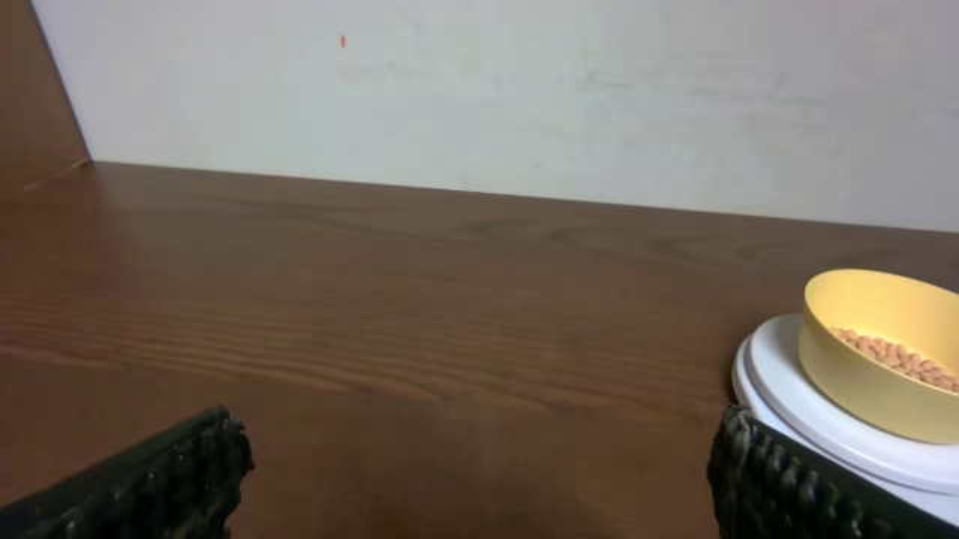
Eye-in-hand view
Operator: In which direction and by how much should the end effector translate sideways to align with the bowl at (877, 304), in inches? Tell me briefly.
Robot: 10.4 inches to the right.
Operator: In which direction and by how much should the end effector translate sideways to align with the scale at (910, 466), in inches? Tell me briefly.
Robot: 8.8 inches to the right.
Operator: would 7 inches of forward travel leave the gripper short of the scale at (910, 466)
Return a boolean.
Robot: False
Operator: With 4 inches more along my pointing direction, would I still be short of the bowl at (877, 304)? Return a boolean.
Robot: True
Operator: End effector frame, image vertical: up or down toward the scale at (910, 466)? Tell me briefly.
Robot: Down from the camera's view.
